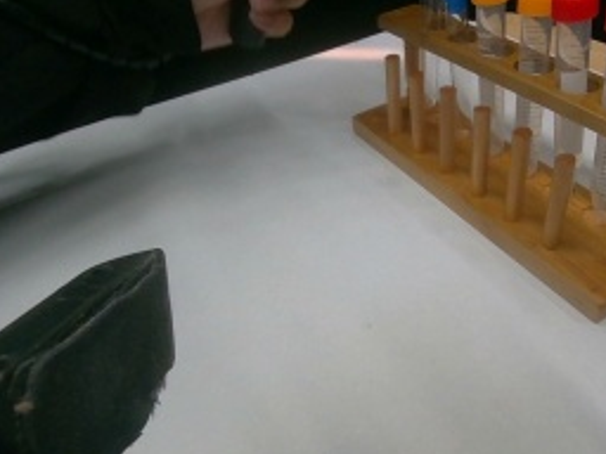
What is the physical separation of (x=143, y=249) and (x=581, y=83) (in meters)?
0.276

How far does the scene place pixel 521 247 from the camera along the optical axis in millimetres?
271

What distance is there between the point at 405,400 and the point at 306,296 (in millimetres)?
85

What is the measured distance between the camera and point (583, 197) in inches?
11.37

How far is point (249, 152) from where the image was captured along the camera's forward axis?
416 mm

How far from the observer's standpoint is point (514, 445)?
0.203m

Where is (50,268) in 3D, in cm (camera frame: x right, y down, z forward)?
(-15.8, 2.7, 34.7)

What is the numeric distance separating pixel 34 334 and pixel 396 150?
0.320 m

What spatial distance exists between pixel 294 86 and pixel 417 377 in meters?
0.336

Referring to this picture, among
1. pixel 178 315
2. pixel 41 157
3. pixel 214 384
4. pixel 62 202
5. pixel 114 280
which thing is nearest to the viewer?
pixel 114 280

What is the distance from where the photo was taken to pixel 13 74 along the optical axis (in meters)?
0.327

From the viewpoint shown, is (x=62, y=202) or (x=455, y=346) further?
(x=62, y=202)

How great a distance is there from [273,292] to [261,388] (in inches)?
2.47

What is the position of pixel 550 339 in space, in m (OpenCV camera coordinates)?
(0.122, 0.055, 0.239)

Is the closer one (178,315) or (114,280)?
(114,280)

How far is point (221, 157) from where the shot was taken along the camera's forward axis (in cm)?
41.8

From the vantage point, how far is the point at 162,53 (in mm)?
357

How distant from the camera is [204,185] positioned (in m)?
0.391

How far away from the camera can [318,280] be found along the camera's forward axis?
0.298 metres

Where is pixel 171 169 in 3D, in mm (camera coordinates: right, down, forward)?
(-100, -45, 416)

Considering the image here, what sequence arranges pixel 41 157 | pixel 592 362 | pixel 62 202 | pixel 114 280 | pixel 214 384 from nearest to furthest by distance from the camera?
pixel 114 280
pixel 592 362
pixel 214 384
pixel 62 202
pixel 41 157

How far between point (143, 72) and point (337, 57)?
9.21 inches

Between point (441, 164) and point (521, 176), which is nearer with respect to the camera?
point (521, 176)
